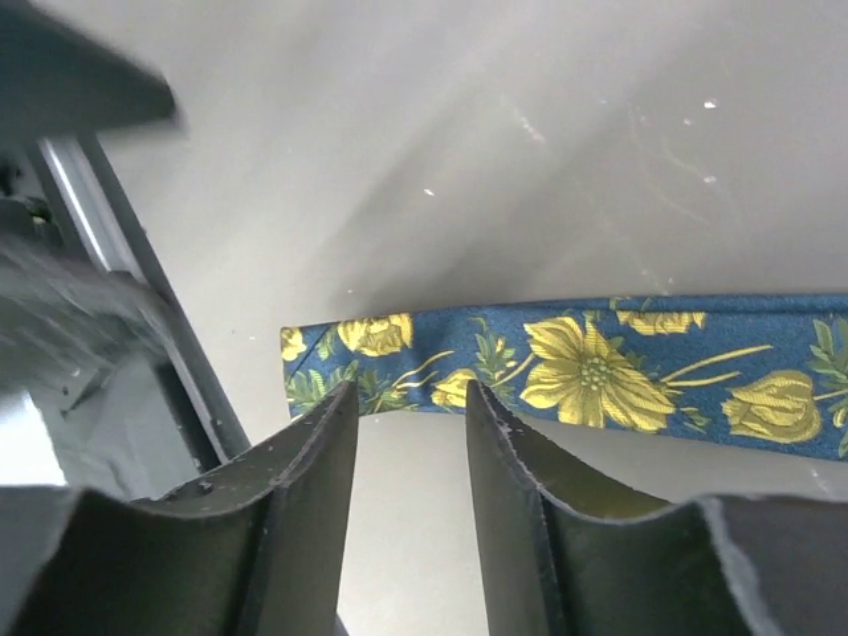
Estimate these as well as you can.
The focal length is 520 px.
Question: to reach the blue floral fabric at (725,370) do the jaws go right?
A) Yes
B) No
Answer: A) Yes

